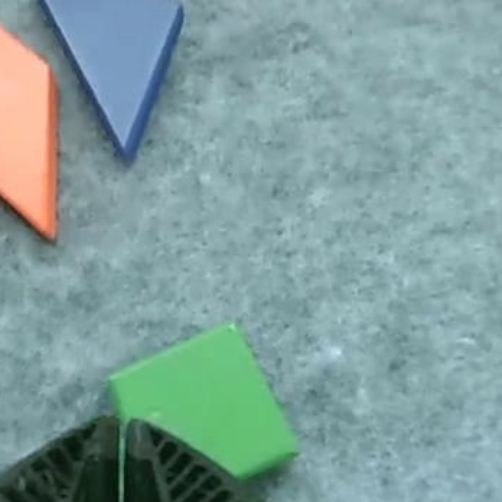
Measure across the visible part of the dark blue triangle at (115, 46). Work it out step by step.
True size ~ 3.3 cm
Edges: (75, 68), (182, 13)
Size in the image = sqrt((182 - 75)**2 + (68 - 13)**2) = 120 px
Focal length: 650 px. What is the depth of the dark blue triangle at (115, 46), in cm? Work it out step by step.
Depth = focal length * true size / size in the image = 650 * 3.3 / 120 = 17.9 cm
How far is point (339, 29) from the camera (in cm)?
18.6
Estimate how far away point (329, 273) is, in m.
0.168
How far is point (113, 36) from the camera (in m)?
0.179
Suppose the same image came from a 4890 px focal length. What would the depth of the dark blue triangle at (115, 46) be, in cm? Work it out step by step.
Depth = focal length * true size / size in the image = 4890 * 3.3 / 120 = 134.5 cm
